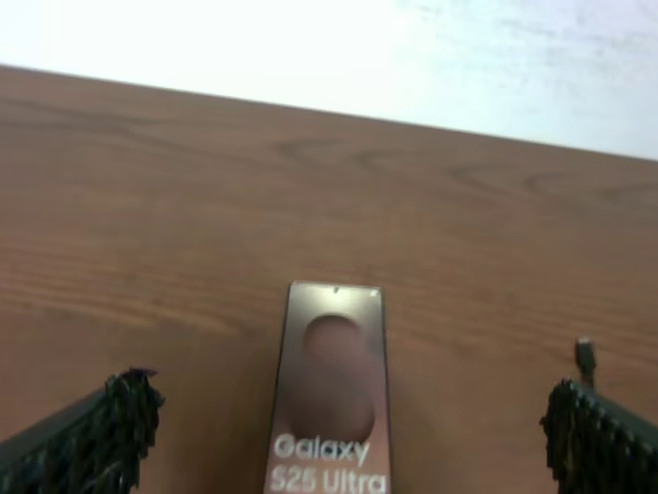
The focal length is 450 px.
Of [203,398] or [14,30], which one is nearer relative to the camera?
[203,398]

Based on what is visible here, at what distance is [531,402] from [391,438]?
11.2cm

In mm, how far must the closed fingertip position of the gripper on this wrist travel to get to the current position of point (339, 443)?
200

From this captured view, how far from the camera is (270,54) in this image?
1.757 feet

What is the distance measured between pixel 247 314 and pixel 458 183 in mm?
293

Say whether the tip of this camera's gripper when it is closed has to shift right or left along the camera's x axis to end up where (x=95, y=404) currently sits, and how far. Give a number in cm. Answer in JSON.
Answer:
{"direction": "left", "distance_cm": 4.8}

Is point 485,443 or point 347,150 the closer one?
point 485,443

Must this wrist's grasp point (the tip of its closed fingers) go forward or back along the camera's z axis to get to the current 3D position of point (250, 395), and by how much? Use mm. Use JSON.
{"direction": "forward", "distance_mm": 203}

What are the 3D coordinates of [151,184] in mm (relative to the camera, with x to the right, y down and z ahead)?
(-170, -60, 438)

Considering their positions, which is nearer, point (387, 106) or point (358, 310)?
point (358, 310)

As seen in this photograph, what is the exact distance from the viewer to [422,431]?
0.293m

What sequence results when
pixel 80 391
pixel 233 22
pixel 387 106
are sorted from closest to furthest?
pixel 80 391
pixel 233 22
pixel 387 106

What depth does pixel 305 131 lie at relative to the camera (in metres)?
0.539

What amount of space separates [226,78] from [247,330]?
358mm

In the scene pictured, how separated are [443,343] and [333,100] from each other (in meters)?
0.358

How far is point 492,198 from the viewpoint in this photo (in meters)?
0.490

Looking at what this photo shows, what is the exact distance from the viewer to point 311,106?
1.899ft

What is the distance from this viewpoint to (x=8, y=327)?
12.38 inches

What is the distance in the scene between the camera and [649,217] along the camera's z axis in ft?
1.651

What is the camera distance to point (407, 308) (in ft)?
1.200

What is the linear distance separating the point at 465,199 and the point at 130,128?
1.236 ft

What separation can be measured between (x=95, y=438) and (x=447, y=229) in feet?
1.301

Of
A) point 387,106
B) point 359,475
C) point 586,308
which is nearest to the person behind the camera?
point 359,475

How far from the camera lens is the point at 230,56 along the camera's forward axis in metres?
0.540

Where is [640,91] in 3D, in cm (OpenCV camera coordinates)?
(39.7, -19.8, 54.2)

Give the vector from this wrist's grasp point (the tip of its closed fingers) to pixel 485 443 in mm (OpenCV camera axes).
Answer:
(101, 98, 196)

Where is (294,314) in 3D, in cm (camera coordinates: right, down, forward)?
(-2.6, 5.1, 33.9)
